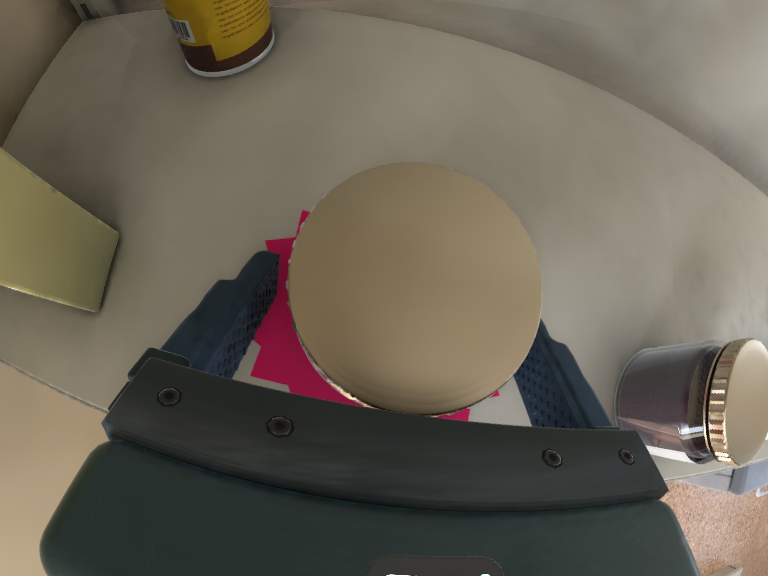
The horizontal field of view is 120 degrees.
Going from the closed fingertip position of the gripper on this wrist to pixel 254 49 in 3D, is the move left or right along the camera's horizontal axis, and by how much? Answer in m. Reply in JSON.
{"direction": "left", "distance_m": 0.093}

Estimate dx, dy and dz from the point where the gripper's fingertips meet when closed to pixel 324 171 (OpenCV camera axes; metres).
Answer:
(-0.039, -0.071, 0.051)

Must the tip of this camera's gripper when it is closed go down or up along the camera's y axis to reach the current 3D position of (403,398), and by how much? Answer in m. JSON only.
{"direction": "down", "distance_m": 0.022}

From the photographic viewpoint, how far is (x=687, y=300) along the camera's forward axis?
220 mm

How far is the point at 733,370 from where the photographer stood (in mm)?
115

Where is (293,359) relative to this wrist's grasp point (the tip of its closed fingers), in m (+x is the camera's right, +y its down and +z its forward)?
(-0.051, 0.032, 0.028)

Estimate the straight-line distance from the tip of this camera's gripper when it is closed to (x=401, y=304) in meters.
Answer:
0.06

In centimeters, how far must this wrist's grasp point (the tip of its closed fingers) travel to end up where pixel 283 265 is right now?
7.1

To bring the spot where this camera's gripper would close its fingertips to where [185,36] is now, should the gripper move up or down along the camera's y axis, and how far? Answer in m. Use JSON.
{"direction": "up", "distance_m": 0.164}

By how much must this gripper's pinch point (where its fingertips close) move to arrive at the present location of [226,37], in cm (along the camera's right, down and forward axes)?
(-10.4, -16.1, 2.7)

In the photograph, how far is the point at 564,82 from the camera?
0.25 meters

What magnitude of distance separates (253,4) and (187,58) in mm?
65

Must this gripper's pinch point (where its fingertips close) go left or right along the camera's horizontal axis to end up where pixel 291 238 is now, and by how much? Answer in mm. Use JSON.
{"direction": "left", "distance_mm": 55}

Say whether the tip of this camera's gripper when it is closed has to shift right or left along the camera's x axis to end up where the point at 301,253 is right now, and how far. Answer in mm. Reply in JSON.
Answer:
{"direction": "left", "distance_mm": 25}

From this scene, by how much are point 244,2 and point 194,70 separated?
70 mm

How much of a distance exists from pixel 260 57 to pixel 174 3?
0.08 meters

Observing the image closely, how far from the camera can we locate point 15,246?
98 mm

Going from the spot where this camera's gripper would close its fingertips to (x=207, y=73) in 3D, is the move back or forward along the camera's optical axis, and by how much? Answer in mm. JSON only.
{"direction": "forward", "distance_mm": 54}

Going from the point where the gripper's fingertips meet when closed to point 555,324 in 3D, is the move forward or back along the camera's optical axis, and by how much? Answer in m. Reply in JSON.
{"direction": "forward", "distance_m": 0.049}

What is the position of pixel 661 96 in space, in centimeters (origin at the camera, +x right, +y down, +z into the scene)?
(27.7, -19.1, 25.9)
